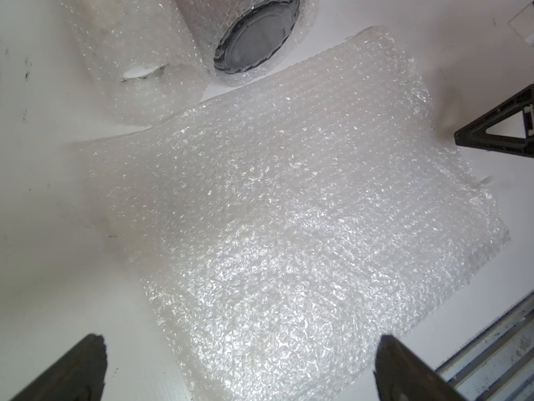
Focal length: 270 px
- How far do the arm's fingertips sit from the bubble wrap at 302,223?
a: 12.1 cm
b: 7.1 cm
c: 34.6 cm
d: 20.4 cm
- d
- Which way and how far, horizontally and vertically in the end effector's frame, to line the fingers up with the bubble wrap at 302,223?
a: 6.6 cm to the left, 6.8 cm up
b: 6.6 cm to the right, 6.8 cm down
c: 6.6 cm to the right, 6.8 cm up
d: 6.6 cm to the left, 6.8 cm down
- b
